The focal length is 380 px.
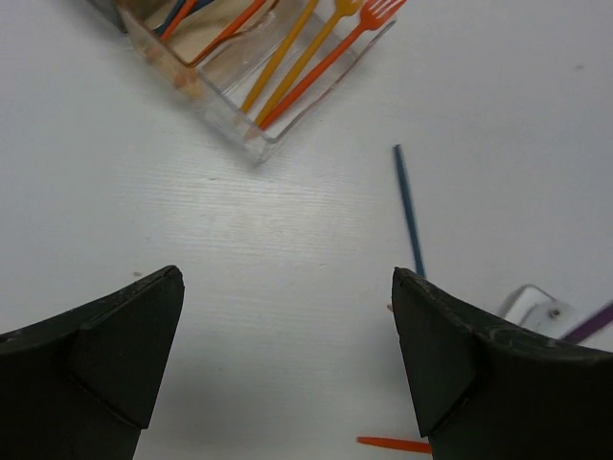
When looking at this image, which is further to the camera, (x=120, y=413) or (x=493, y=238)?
(x=493, y=238)

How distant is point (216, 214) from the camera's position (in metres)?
0.326

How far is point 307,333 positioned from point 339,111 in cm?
21.0

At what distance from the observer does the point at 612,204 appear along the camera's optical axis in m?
0.421

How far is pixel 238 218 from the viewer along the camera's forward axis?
1.081 feet

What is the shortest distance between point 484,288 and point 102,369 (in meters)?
0.367

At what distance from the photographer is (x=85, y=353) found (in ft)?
0.273

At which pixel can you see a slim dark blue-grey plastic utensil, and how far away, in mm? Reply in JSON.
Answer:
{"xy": [409, 211], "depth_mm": 365}

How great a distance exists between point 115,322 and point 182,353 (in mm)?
229

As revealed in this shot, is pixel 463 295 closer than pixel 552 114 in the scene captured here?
Yes

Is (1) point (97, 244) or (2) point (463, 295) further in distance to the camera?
(2) point (463, 295)

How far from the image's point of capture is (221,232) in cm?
32.5

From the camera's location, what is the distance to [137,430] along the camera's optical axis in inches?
4.32

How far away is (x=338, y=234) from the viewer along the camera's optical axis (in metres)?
0.347

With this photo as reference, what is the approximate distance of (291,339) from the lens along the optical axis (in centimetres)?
32.7

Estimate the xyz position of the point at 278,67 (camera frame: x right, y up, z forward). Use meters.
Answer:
(-0.019, 0.153, 0.346)

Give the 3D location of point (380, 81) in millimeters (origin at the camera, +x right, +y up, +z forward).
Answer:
(82, 152, 376)

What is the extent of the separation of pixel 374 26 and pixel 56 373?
13.20 inches
